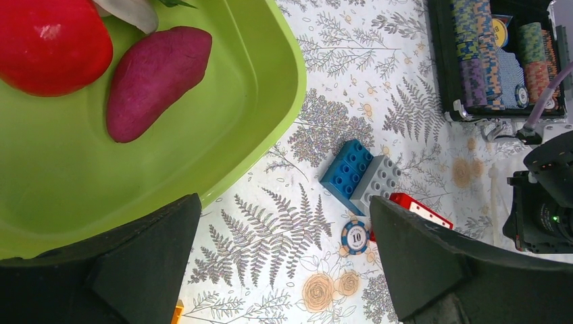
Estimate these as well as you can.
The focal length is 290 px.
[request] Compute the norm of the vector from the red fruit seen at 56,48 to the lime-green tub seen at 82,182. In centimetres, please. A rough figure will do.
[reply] 10
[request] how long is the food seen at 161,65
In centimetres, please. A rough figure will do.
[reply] 10
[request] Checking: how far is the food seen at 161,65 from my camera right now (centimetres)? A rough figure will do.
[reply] 22
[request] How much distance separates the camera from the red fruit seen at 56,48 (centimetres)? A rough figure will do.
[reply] 18
